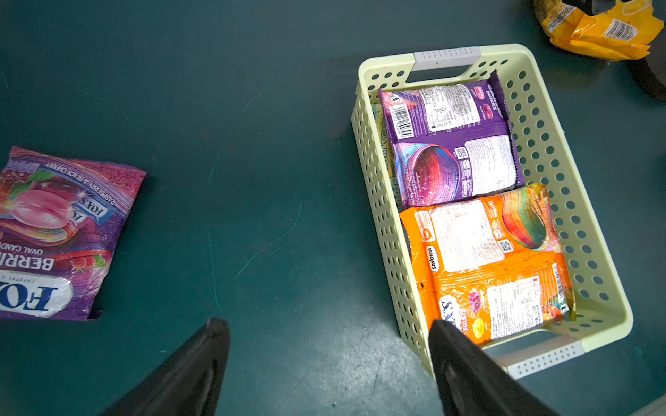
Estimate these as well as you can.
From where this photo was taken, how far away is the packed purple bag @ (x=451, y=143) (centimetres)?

I'd say 24.6 centimetres.

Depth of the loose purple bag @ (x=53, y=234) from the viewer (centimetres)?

21.9 centimetres or so.

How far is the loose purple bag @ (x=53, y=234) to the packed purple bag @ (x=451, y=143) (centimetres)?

approx 40.0 centimetres

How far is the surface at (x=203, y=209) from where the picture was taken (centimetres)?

Roughly 26.7 centimetres from the viewpoint.

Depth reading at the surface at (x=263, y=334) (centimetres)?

It's 25.1 centimetres away.

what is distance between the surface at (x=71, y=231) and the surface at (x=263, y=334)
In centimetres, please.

Somewhere around 20.8 centimetres.

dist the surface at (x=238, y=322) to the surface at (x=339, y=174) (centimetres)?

Estimated: 19.4 centimetres.

